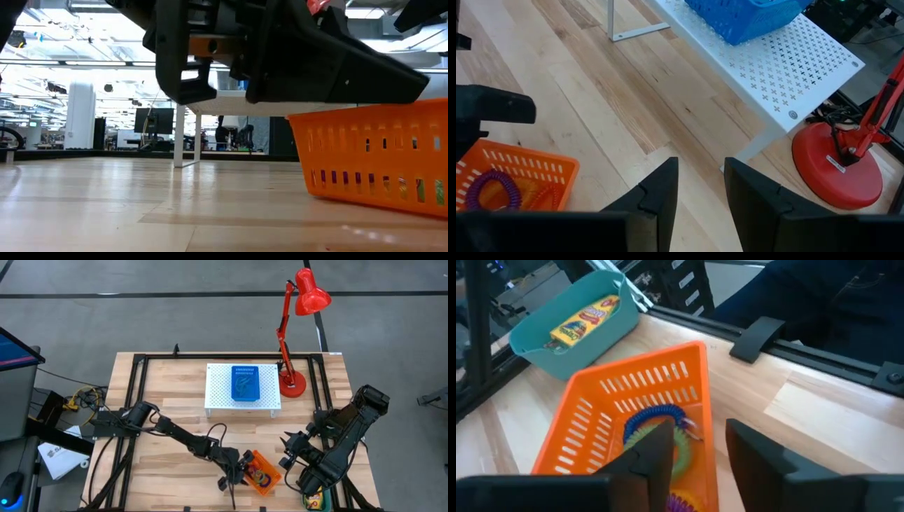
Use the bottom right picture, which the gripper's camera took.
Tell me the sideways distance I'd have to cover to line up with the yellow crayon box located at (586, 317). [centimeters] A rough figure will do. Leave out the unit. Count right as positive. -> -14
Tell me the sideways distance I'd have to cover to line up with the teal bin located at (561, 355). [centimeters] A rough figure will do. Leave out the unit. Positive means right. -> -15
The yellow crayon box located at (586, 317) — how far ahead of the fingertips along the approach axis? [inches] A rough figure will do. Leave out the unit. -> 9
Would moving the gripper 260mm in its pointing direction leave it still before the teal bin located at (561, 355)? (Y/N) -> N.
